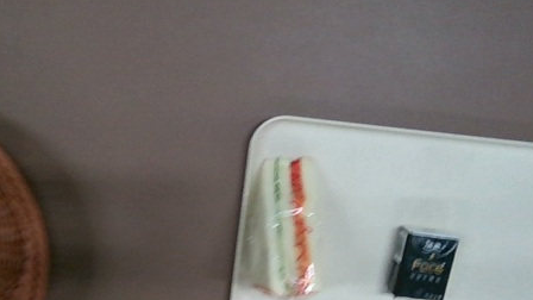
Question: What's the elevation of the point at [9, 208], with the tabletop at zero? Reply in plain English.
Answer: Its height is 21 millimeters.

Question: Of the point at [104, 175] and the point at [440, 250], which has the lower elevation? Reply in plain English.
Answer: It's the point at [104, 175].

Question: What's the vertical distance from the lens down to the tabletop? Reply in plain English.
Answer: It's 479 millimeters up.

